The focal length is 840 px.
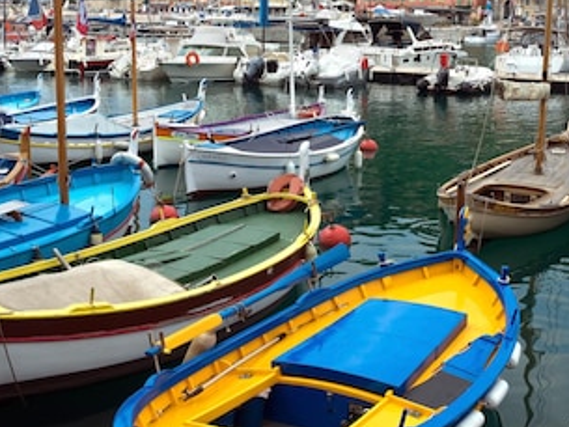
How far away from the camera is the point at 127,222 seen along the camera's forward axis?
63.5 ft

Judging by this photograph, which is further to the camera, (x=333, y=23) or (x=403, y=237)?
(x=333, y=23)

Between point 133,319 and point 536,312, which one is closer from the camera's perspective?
point 133,319

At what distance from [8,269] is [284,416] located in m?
6.96

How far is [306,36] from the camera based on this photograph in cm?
7302

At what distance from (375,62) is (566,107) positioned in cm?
1732

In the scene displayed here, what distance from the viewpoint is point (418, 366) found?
982cm

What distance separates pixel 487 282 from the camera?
12.7 metres

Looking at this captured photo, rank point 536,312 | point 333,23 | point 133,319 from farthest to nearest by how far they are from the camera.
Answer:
1. point 333,23
2. point 536,312
3. point 133,319

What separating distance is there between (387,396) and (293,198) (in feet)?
30.3

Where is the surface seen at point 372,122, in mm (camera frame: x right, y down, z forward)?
(4289, -4468, 40804)

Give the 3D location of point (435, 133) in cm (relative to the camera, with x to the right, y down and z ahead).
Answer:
(672, -357, 3687)

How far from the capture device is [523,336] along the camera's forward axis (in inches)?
572

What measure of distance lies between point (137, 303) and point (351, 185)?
15176mm

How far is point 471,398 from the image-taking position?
29.9 feet

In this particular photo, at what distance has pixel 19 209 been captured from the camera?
17234 mm

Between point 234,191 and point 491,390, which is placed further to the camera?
point 234,191

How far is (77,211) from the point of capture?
17.6m

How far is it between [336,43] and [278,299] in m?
49.5

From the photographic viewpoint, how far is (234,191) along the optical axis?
25.1 m

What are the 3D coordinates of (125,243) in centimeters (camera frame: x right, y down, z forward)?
(-281, 53, 1550)

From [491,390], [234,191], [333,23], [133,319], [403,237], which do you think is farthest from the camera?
[333,23]

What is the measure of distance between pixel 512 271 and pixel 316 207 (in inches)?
178
